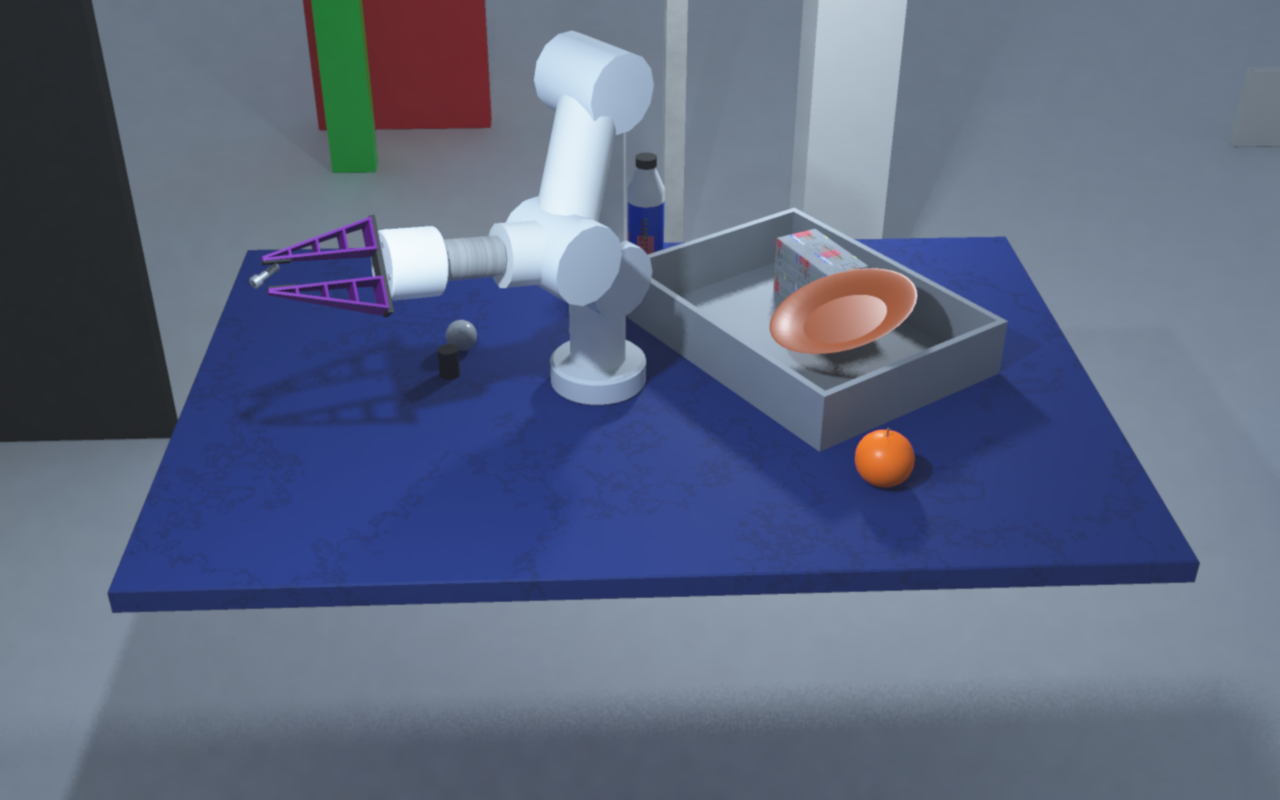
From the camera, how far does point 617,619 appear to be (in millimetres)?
2398

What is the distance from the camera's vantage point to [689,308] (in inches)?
69.73

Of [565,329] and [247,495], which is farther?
[565,329]

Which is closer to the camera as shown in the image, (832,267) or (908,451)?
(908,451)

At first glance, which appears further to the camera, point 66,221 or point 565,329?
point 66,221

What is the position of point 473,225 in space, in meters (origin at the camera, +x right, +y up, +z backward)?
(-0.430, 0.451, -3.677)

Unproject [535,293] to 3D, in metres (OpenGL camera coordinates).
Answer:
(-0.144, 0.147, -1.959)

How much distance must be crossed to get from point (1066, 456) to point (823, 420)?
285 millimetres

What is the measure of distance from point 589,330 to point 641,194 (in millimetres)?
347

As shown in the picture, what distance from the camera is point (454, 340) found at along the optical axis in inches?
71.01

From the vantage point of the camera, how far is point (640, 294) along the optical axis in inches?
66.11

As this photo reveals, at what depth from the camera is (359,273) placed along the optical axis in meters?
2.007

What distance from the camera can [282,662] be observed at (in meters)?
2.307

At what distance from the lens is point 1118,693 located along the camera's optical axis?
225.5 cm

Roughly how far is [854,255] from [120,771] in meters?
1.311

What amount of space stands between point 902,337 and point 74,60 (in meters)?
1.508

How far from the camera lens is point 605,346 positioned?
67.00 inches
